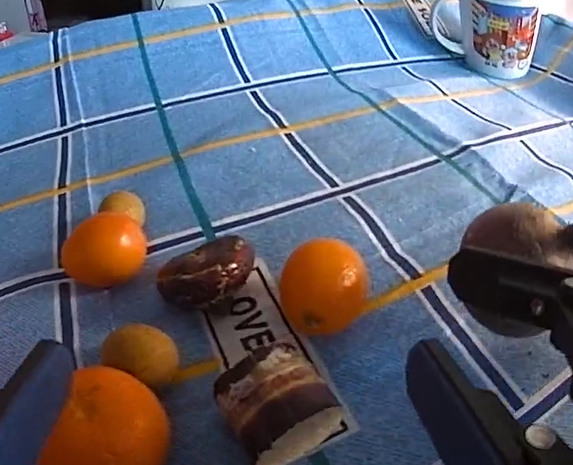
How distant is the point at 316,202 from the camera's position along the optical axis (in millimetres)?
246

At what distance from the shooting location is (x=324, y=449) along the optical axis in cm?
14.1

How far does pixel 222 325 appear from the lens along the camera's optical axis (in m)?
0.18

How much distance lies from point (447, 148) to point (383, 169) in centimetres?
5.4

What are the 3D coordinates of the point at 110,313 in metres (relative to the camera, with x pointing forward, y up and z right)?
(0.186, -0.036, -0.078)

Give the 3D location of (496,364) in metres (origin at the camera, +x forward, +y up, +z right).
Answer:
(0.165, -0.054, 0.087)

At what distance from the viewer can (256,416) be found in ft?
0.41

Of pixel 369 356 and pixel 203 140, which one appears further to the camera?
pixel 203 140

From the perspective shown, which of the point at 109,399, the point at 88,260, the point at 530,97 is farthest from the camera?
the point at 530,97

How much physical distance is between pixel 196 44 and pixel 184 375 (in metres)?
0.31

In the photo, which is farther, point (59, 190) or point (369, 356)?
point (59, 190)

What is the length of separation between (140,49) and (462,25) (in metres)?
0.32

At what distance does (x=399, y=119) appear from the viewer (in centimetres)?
31.7

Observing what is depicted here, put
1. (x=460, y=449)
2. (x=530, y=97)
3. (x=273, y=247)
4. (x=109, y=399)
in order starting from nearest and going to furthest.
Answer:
(x=460, y=449), (x=109, y=399), (x=273, y=247), (x=530, y=97)

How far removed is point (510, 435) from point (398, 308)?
0.386ft

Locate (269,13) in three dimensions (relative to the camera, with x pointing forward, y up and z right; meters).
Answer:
(0.398, 0.211, -0.012)

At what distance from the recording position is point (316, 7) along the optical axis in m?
0.41

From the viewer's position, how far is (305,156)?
284mm

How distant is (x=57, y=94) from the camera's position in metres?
0.33

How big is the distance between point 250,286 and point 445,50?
1.227ft

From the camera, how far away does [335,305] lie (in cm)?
16.6

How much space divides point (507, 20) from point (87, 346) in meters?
0.42

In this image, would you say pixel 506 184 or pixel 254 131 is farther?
pixel 254 131
